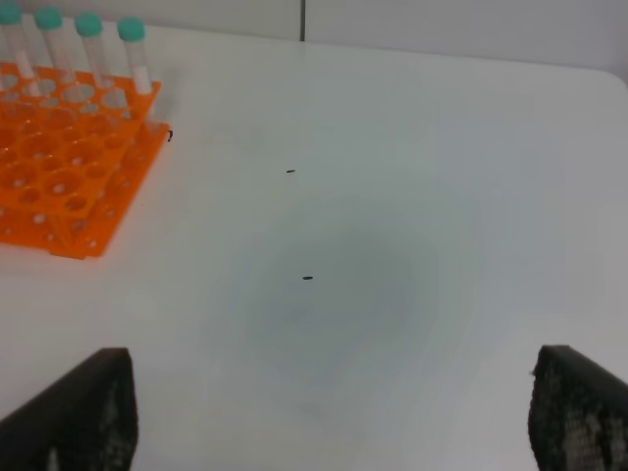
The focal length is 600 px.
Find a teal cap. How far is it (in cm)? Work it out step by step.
Position in the image: (130, 26)
Edge pixels: (118, 29), (143, 29)
Size in pixels = 143 - 118 = 25 px
Physical size ≈ 2.0 cm
Distance from the camera = focal length * physical size / size in pixels = 600 * 2.0 / 25 = 48.0 cm
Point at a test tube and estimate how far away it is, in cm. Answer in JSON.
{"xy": [23, 51], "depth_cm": 49.5}
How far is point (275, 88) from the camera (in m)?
0.626
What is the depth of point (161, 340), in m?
0.430
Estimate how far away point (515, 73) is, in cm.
65.9
